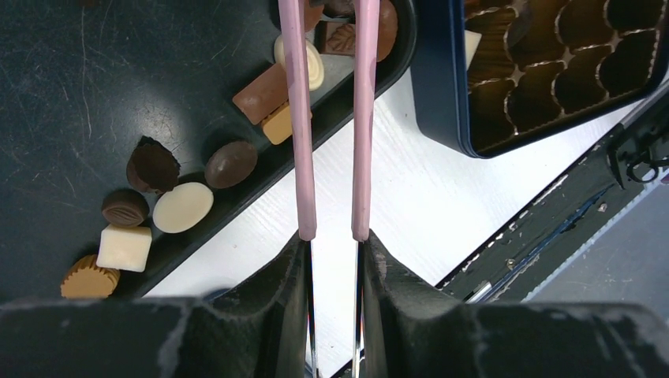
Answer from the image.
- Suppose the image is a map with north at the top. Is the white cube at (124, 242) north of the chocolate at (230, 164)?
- No.
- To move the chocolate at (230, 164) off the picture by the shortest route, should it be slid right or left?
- Left.
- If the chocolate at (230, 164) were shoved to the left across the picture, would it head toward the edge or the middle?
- The edge.
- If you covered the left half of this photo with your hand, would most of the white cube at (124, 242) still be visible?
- No.
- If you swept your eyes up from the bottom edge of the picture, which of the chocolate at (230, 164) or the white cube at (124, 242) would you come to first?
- The white cube.
